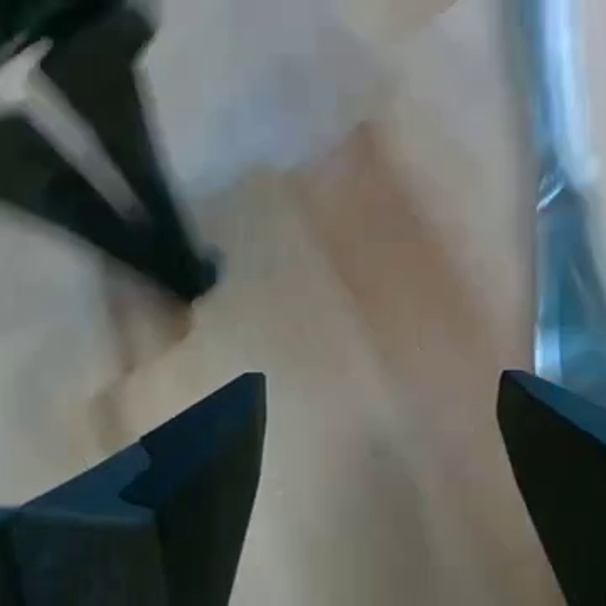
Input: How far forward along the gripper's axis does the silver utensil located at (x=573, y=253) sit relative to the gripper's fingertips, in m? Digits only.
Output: 0.035
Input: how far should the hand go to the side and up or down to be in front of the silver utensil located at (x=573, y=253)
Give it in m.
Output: 0.048 to the right, 0.020 up
